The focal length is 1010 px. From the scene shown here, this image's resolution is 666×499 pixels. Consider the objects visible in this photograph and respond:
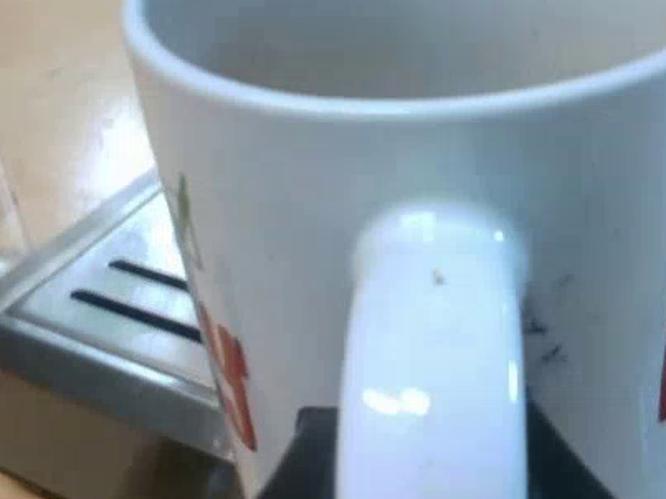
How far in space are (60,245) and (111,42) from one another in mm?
291

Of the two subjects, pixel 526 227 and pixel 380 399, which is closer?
pixel 380 399

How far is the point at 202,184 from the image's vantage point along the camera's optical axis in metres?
0.124

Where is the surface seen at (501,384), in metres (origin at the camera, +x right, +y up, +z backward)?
(0.015, -0.012, -0.091)

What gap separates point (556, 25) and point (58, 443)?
0.188 meters

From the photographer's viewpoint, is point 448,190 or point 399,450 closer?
point 399,450

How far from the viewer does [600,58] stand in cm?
16.2

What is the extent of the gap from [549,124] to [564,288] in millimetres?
23

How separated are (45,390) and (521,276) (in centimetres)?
19.8

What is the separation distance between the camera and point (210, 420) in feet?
0.841

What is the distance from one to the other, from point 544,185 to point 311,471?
4.5 cm

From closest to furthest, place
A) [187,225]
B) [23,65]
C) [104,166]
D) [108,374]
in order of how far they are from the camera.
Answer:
1. [187,225]
2. [108,374]
3. [104,166]
4. [23,65]

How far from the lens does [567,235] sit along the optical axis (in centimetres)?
11.9

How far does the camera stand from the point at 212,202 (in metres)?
0.124

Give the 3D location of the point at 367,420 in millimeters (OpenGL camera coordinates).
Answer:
(3, -15, -87)

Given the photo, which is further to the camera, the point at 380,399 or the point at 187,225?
the point at 187,225

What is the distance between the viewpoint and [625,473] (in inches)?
5.91

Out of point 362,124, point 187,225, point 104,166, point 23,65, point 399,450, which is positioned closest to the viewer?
point 399,450

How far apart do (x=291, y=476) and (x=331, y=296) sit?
36 millimetres

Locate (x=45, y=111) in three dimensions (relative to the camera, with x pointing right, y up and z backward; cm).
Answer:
(-14.6, 7.0, -53.0)

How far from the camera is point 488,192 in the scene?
0.370ft

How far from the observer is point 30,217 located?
0.448 m

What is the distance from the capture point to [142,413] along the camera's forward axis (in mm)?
267
